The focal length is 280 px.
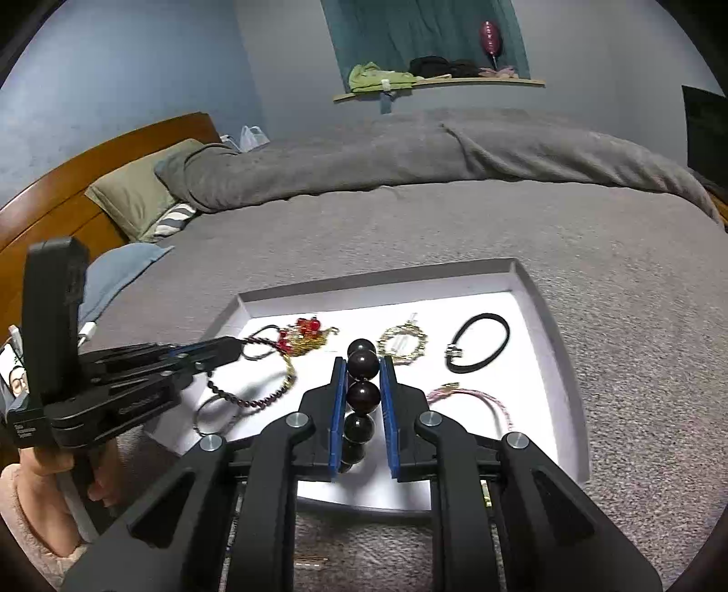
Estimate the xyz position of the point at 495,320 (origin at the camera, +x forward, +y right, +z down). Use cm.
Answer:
(20.9, 10.9, 1.7)

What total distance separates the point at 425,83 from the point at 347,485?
2231mm

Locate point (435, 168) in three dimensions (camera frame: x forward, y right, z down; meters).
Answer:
(0.548, 0.162, -0.284)

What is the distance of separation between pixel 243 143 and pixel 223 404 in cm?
205.5

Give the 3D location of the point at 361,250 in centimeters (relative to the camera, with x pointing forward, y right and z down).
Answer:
(37.8, 0.1, -6.7)

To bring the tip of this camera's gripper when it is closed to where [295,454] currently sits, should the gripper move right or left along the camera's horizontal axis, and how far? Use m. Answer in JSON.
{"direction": "left", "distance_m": 0.019}

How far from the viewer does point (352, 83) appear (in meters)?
1.649

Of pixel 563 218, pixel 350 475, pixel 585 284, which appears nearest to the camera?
pixel 350 475

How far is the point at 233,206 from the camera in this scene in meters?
0.813

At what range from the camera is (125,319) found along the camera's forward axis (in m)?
0.409

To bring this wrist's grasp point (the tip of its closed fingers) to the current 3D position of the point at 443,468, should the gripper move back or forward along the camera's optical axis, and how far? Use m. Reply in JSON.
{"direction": "back", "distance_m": 0.074}

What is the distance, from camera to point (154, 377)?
0.381ft

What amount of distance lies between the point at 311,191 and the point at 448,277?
0.548 meters

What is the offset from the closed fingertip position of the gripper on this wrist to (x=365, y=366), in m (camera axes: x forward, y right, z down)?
(-0.011, 0.001, -0.008)

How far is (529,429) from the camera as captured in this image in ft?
0.434

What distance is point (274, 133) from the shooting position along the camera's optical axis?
2.028 m

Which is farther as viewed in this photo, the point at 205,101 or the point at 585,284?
the point at 205,101

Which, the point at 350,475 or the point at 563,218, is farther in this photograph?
the point at 563,218

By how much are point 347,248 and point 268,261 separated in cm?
13.0

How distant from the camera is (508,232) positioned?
32.4 centimetres

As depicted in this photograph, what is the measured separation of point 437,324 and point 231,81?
2.388m

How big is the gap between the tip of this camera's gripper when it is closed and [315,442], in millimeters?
61

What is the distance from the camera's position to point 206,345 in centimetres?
17.1

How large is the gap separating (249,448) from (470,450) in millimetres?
60

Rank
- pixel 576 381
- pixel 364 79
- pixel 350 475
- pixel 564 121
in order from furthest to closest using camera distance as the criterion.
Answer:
pixel 364 79 → pixel 564 121 → pixel 350 475 → pixel 576 381

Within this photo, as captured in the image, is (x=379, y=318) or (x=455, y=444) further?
(x=379, y=318)

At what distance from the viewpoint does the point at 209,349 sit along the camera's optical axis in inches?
6.77
